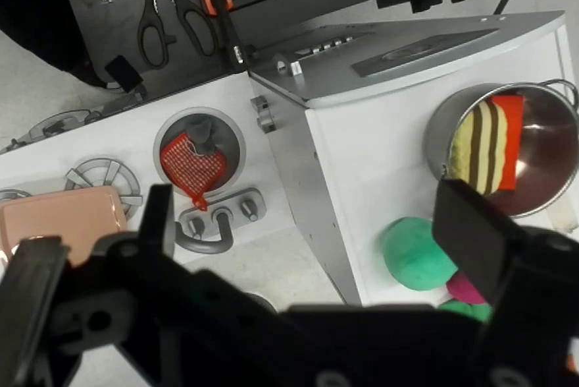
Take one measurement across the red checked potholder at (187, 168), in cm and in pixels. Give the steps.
Real size: about 11.0 cm
Opposite edges: (161, 154), (214, 183)
Size in pixels = sqrt((214 - 161)^2 + (183 - 154)^2) = 60 px
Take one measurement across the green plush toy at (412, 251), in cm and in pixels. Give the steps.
Real size: about 7.0 cm
Opposite edges: (396, 221), (433, 288)
Size in pixels = sqrt((433 - 396)^2 + (288 - 221)^2) = 77 px
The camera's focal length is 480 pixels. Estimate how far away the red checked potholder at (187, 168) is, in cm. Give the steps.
Distance from the camera = focal length * real size / size in pixels = 480 * 11.0 / 60 = 88.0 cm
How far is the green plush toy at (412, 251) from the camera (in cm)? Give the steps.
Distance from the camera = focal length * real size / size in pixels = 480 * 7.0 / 77 = 43.6 cm
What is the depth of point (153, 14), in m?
0.559
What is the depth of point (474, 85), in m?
0.469
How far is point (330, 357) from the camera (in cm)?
7.3
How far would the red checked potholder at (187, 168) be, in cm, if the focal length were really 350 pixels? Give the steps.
Distance from the camera = focal length * real size / size in pixels = 350 * 11.0 / 60 = 64.2 cm
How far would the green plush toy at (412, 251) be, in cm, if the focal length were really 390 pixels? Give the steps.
Distance from the camera = focal length * real size / size in pixels = 390 * 7.0 / 77 = 35.5 cm
